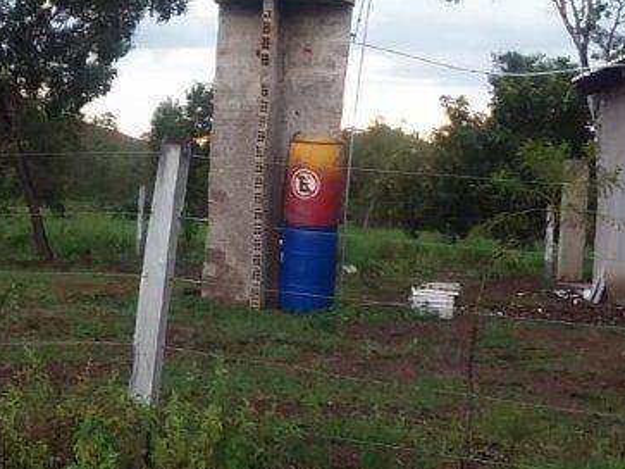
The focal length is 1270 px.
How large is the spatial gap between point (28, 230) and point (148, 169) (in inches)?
106

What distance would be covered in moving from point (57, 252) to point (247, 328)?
10.1 meters

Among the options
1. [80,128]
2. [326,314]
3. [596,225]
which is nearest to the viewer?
[326,314]

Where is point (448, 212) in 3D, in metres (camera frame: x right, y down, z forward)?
(2.54, -0.42, 25.16)

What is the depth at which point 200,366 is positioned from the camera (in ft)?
29.0

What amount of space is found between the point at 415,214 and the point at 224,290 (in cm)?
1216

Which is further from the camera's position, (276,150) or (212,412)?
(276,150)

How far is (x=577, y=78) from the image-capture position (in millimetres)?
19076

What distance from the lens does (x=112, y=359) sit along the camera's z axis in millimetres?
8511

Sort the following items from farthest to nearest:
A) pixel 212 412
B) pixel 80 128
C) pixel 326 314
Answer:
pixel 80 128 > pixel 326 314 > pixel 212 412

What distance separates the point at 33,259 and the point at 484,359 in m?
10.1

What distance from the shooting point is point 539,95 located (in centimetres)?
2453

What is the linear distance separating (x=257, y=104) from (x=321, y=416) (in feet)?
21.8

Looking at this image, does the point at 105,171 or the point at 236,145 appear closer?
the point at 236,145

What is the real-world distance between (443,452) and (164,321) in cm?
210

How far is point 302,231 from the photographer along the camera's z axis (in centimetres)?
1288

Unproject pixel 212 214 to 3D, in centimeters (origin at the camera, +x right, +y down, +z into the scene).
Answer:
(-106, -21, 1353)

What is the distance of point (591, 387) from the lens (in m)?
9.42

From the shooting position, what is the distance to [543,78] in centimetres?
2540

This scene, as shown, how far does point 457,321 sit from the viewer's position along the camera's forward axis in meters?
12.9

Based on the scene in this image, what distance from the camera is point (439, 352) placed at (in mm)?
10569

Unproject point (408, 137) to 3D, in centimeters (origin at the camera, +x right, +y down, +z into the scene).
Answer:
(269, -280, 3746)
